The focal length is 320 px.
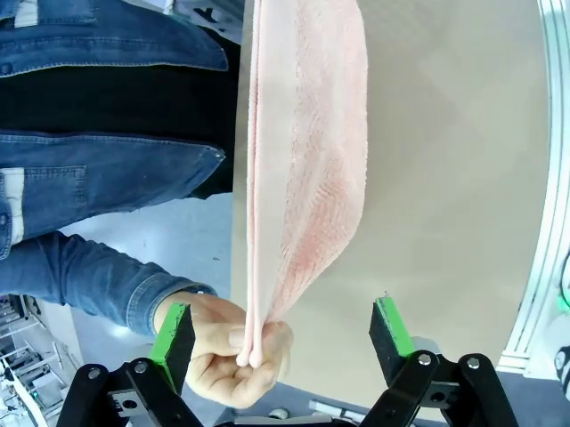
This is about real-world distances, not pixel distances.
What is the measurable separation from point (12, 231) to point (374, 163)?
22.78 inches

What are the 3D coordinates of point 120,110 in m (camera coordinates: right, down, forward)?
(-0.241, -0.159, 0.416)

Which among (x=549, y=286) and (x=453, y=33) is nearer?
(x=453, y=33)

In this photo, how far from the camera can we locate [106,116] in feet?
1.308

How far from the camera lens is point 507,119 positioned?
1.409 feet

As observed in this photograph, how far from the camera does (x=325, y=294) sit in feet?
2.040

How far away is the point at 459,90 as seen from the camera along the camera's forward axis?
18.00 inches

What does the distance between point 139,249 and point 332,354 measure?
1.901 metres

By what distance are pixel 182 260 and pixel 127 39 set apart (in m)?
1.712

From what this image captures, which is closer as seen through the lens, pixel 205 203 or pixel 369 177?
pixel 369 177

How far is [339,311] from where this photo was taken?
615mm

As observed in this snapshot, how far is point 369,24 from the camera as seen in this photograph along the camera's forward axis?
0.498 metres

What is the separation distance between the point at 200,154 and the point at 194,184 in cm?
6.9

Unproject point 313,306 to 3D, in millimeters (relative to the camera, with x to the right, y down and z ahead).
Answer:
(58, 178, 637)

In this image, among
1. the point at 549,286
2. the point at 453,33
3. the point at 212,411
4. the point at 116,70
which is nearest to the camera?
the point at 116,70

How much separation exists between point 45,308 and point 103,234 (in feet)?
7.287

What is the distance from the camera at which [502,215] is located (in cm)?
45.9

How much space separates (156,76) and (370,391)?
2.417 feet

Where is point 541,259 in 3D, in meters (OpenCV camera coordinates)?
(0.563, 0.089, 0.543)

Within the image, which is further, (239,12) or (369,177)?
(239,12)

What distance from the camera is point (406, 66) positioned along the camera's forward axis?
0.488 meters

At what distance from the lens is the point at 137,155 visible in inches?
18.14

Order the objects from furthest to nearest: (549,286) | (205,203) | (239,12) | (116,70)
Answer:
(205,203) > (239,12) > (549,286) > (116,70)
